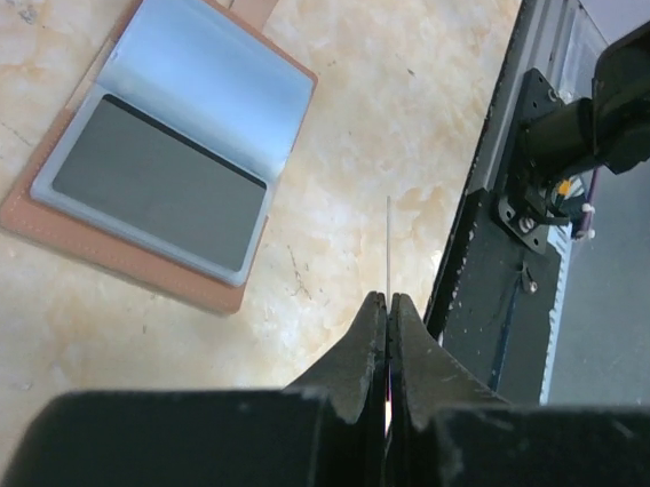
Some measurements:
Of the spot at (116,108) and the spot at (363,48), nearest the camera position is the spot at (116,108).
Of the spot at (228,250) and the spot at (514,136), nearest the camera position is the spot at (228,250).
The estimated depth of the spot at (190,258) from the camera is 0.235 m.
Measured from the camera, the spot at (156,50) is 0.248 m away.
The spot at (93,346) has a depth from the camera of 0.217 m.
